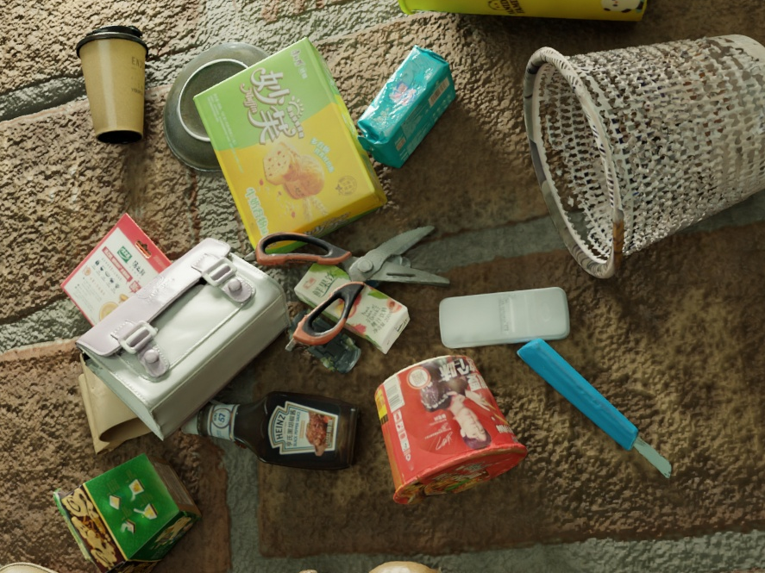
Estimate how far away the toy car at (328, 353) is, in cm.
89.2
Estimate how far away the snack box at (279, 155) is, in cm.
92.8
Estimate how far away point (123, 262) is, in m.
0.961
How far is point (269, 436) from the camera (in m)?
0.845
